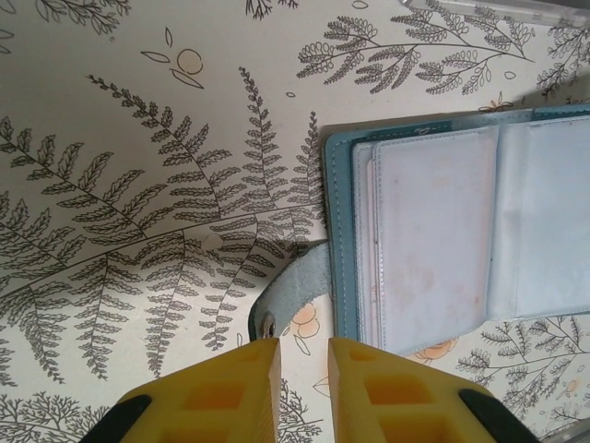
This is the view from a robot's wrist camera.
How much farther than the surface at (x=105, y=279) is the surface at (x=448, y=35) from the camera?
Approx. 2.3 centimetres.
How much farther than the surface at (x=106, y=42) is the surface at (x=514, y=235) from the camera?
Approx. 6.3 centimetres.
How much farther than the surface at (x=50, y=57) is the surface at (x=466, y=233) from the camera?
Approx. 5.9 centimetres.
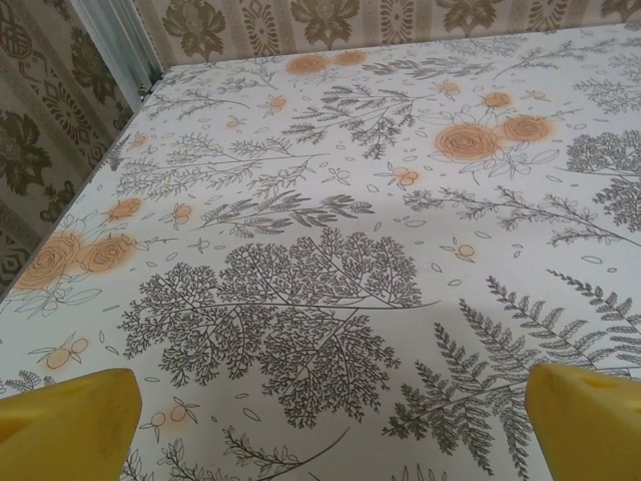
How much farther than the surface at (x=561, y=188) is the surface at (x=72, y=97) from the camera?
Approx. 14.1 centimetres.
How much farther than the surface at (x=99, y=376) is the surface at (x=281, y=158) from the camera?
Approx. 19.3 centimetres.
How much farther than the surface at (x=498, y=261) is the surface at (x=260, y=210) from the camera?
Approx. 4.9 centimetres.
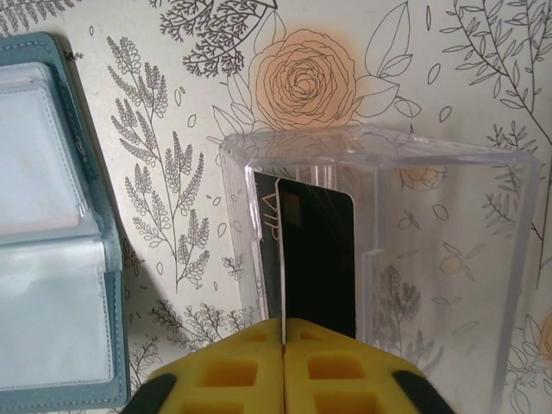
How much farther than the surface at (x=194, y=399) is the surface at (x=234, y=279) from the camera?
Approx. 10.0 centimetres.
